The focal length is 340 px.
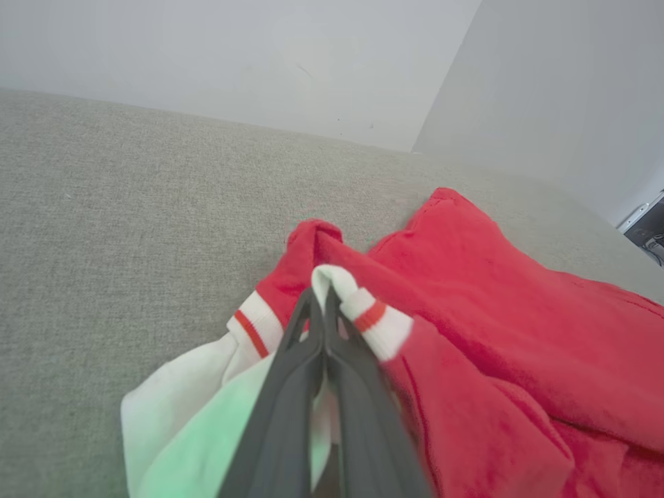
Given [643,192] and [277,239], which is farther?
[643,192]

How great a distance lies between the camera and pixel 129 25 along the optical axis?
40.2 centimetres

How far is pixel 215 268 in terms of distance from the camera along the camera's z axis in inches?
7.04

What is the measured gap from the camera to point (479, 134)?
736mm

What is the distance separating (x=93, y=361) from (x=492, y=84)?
76.4cm

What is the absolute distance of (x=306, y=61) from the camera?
498mm

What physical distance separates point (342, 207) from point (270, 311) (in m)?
0.13

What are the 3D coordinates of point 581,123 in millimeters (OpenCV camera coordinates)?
(598, -301, 806)

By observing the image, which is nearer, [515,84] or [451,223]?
[451,223]

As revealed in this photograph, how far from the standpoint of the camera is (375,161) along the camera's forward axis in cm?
33.6

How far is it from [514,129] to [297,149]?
0.65 metres

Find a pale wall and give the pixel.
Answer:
(198, 69)

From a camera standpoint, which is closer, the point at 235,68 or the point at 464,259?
the point at 464,259

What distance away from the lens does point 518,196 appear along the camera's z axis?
393 millimetres

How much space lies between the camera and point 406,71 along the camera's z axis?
55.5cm

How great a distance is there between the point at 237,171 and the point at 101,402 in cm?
16.9

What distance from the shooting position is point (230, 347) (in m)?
0.14

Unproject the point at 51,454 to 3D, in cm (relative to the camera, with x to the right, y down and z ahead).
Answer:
(-9.2, 6.7, 10.9)
